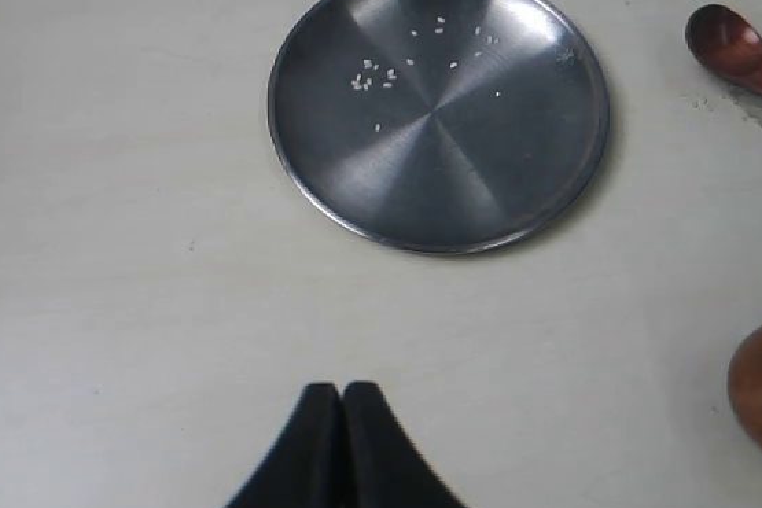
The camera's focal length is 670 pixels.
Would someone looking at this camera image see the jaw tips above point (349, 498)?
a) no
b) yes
b
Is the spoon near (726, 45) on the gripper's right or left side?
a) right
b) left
a
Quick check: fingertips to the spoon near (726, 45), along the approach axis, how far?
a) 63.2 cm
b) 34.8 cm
b
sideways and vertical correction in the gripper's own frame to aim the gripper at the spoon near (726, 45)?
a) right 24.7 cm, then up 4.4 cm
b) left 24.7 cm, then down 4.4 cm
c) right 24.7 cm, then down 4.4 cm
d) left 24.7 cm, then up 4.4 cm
a
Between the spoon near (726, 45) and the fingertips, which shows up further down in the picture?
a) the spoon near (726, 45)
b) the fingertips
b
